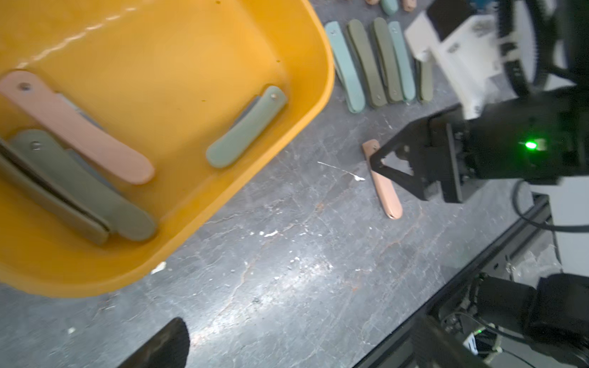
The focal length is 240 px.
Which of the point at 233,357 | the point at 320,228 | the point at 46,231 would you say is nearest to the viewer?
the point at 46,231

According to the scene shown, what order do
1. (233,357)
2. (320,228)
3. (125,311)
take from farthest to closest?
(320,228)
(233,357)
(125,311)

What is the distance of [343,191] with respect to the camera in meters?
0.276

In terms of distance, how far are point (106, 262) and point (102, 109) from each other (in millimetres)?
106

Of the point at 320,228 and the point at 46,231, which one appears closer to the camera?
the point at 46,231

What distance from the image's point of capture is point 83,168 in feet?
0.564

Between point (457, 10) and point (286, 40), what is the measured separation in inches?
5.32

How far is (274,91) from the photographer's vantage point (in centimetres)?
23.6

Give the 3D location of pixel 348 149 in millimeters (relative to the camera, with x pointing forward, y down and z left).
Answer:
(282, -38, -64)

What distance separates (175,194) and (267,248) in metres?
0.094

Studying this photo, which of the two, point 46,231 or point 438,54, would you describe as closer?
point 46,231

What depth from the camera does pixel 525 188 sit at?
458 mm

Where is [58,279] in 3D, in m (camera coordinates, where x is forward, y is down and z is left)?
(0.125, 0.047, 0.123)

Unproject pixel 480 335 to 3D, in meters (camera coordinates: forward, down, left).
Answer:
(0.349, 0.217, -0.284)

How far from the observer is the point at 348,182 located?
0.279 metres

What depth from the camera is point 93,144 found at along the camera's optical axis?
17.5 cm

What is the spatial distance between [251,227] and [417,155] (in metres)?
0.165

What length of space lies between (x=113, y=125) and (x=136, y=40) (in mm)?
67

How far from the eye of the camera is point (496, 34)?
0.170 m

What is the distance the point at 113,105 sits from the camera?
187 mm

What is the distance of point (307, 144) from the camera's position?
260 millimetres

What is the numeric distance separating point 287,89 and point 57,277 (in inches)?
8.58
